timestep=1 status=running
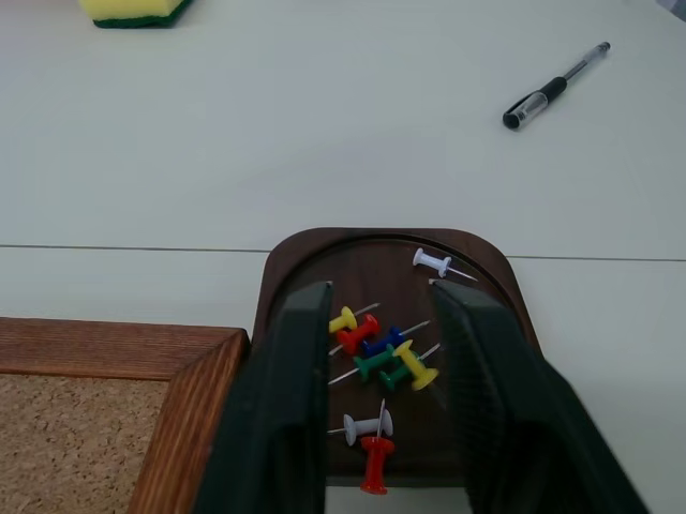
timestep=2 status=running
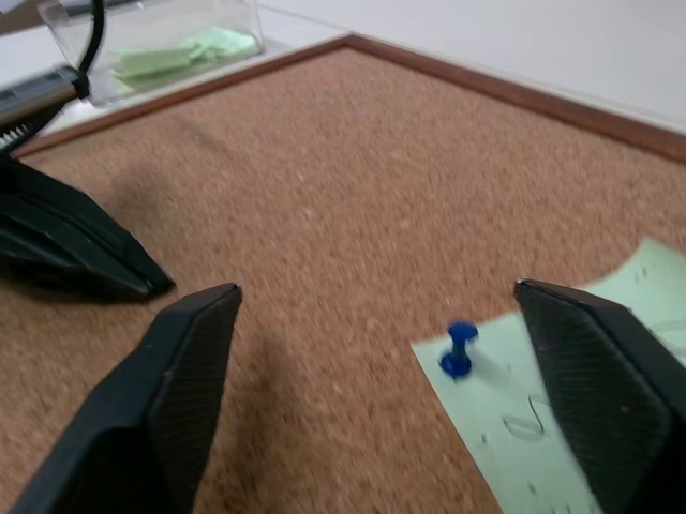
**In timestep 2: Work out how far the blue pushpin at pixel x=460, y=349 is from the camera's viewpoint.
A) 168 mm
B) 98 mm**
B

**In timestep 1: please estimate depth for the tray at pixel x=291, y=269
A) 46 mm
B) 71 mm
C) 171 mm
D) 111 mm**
C

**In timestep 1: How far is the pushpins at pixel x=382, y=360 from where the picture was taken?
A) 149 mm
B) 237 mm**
A

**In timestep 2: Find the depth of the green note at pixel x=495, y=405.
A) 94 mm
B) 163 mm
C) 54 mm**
A

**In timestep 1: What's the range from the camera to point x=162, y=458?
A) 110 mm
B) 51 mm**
A

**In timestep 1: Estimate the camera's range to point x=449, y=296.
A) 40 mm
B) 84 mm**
B

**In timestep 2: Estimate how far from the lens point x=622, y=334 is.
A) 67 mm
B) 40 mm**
A

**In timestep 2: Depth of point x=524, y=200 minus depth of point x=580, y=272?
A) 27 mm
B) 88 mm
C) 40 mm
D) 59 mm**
A

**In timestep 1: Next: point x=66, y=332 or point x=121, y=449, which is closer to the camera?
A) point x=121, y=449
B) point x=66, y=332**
A

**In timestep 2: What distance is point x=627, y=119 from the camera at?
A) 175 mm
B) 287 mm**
A

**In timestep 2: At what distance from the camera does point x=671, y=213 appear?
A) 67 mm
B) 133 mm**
B

